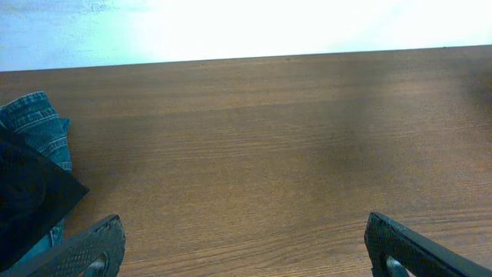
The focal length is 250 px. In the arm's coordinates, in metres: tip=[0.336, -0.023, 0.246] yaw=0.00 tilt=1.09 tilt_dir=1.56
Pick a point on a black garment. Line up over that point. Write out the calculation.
Black garment: pixel (41, 191)
Where the gripper would land: below the image
Gap right in the image ≈ -0.213 m
Gap up in the image ≈ 0.080 m
Image right, in the arm's axes = (cos(yaw), sin(yaw)) = (cos(0.00), sin(0.00)) = (1.000, 0.000)
Image up, in the arm's axes = (-sin(yaw), cos(yaw)) = (0.000, 1.000)
Move = gap right * image right + gap up * image up = -0.213 * (1.000, 0.000) + 0.080 * (0.000, 1.000) = (-0.213, 0.080) m
Target = tip + move = (0.336, -0.023) + (-0.213, 0.080) = (0.123, 0.057) m
Length of the move = sqrt((-0.213)^2 + 0.080^2) = 0.228 m
Already lined up (within 0.02 m)? 0.228 >= 0.02, so no
